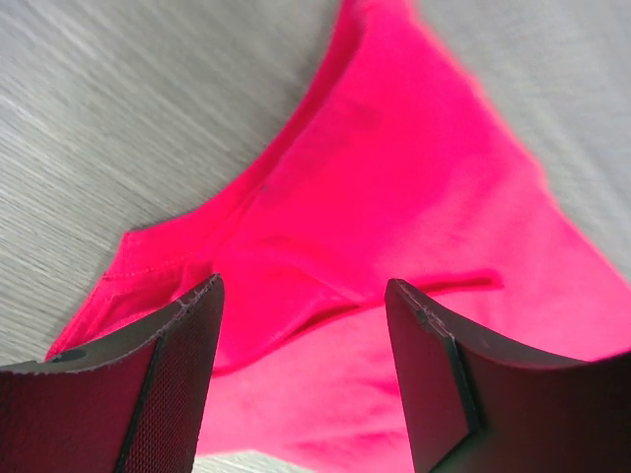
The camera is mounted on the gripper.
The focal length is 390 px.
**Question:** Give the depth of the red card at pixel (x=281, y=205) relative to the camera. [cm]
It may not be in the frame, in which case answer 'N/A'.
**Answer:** N/A

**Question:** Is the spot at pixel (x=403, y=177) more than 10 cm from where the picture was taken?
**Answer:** yep

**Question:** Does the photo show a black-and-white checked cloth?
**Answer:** nope

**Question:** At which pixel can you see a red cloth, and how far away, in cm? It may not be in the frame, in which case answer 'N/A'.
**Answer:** (x=394, y=217), 18.5 cm

